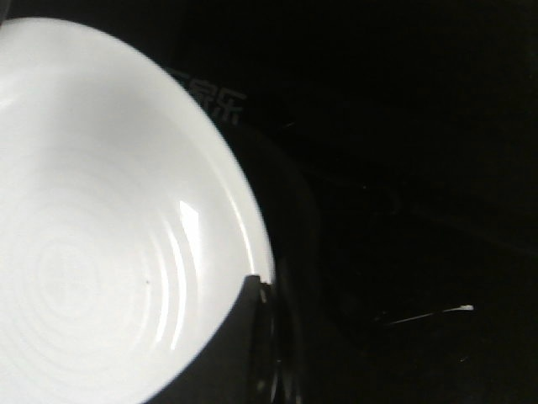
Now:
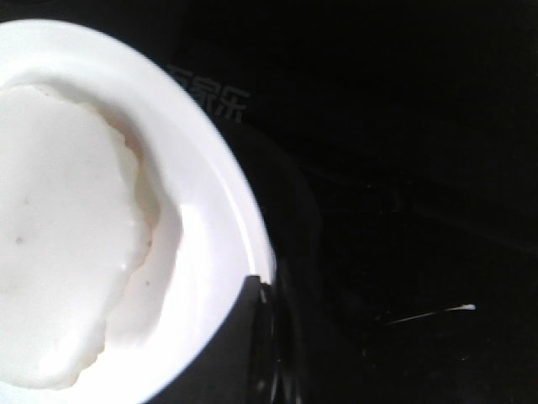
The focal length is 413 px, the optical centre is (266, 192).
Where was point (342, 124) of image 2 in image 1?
[338, 126]
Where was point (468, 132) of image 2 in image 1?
[463, 134]
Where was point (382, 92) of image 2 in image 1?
[378, 94]
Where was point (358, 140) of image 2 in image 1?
[354, 141]
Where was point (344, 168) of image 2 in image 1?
[340, 170]
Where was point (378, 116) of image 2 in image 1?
[374, 118]
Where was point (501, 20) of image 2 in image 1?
[496, 22]
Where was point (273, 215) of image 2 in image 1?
[270, 216]
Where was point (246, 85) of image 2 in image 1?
[243, 87]
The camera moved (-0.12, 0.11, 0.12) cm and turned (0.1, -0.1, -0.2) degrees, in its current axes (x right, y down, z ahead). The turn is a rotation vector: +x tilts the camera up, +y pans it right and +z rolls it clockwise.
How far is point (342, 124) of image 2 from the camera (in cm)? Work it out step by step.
Match in image 1: (338, 126)
Lens distortion: small
With the camera's turn undone = (338, 126) rotated by (-0.1, 0.1, 0.2) degrees = (339, 127)
Disparity in x = 339 - 342 = -3 px, too small to triangulate
Depth by eye ≈ 18.4 cm
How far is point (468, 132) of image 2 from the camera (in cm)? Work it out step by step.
Match in image 1: (463, 134)
Lens distortion: small
With the camera's turn undone = (463, 134) rotated by (-0.1, 0.1, 0.2) degrees = (464, 135)
Disparity in x = 464 - 468 = -4 px, too small to triangulate
Depth by eye ≈ 17.3 cm
